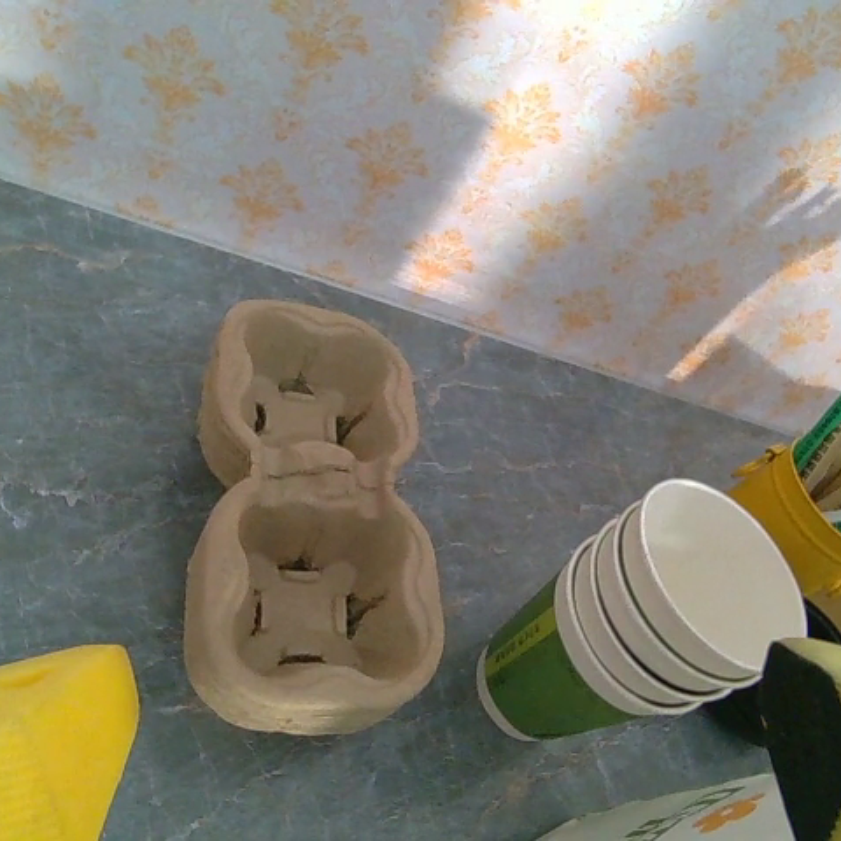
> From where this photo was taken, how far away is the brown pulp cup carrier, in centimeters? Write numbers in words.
thirty-two centimetres
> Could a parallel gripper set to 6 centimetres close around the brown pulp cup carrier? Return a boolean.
false
